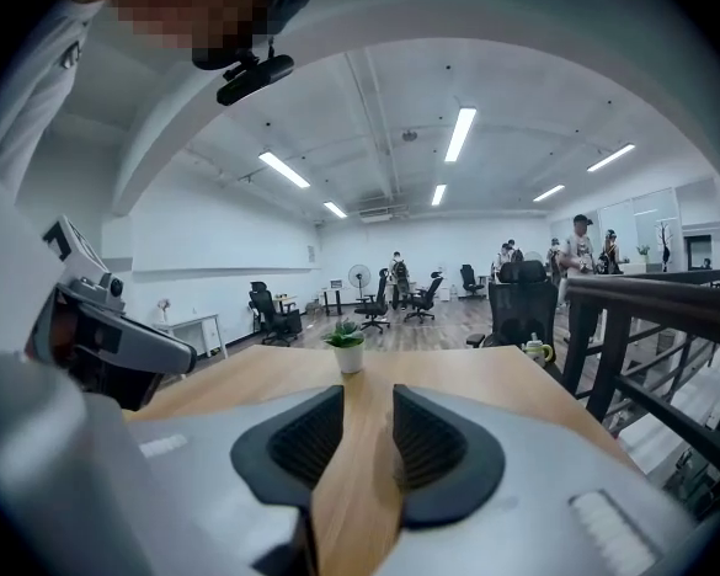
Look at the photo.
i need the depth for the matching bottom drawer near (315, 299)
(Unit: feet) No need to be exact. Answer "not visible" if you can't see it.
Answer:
not visible
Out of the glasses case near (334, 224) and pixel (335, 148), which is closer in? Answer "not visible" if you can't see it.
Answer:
not visible
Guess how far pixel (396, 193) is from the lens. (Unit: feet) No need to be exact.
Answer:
approximately 17 ft
